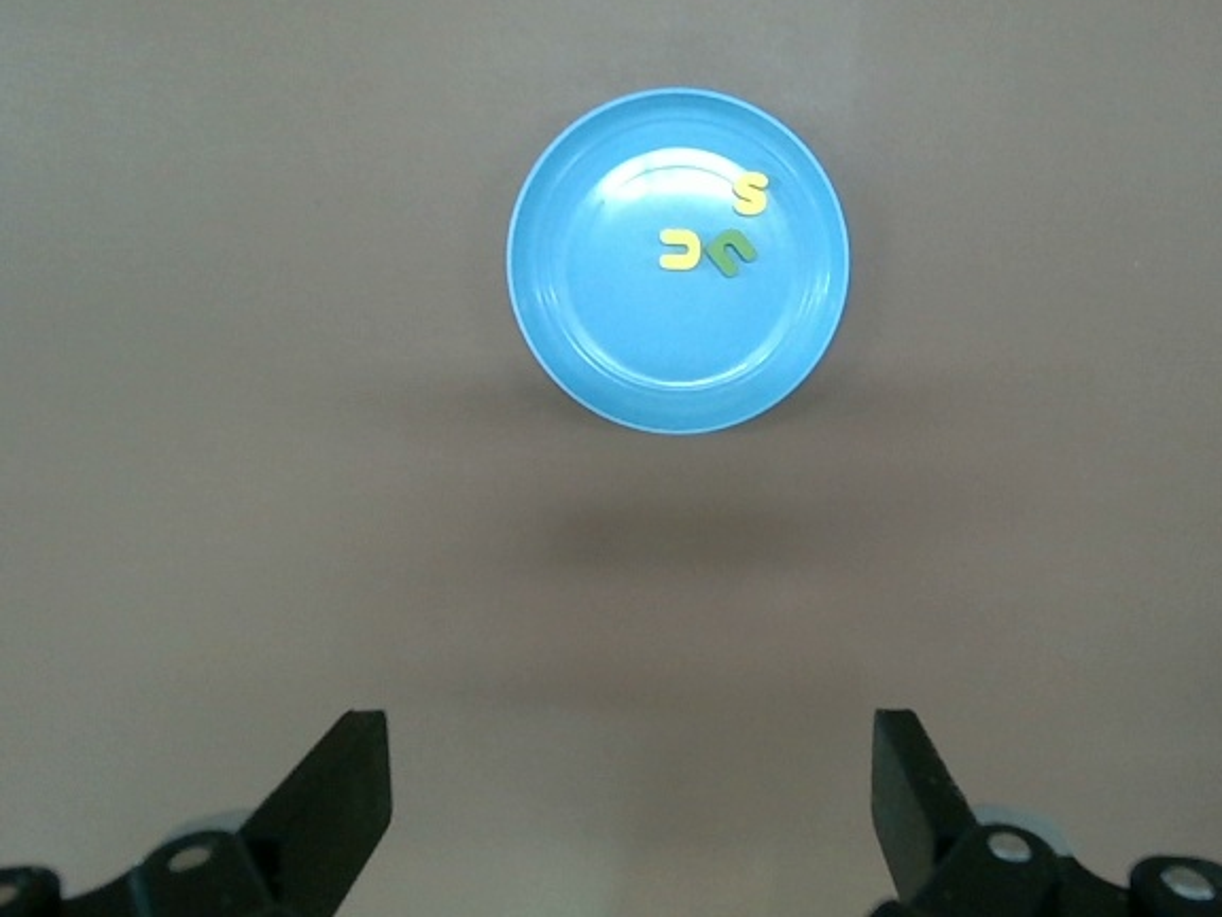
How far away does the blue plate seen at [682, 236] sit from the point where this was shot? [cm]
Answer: 48.6 cm
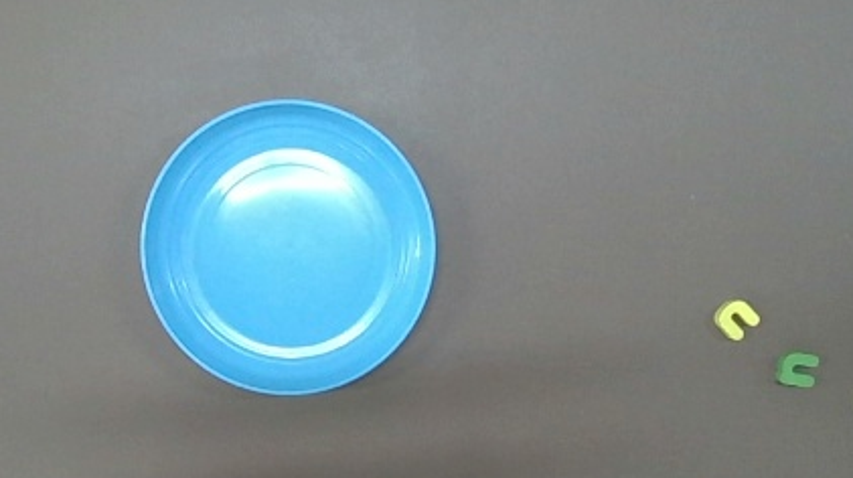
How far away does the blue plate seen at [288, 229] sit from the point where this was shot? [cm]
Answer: 54.1 cm
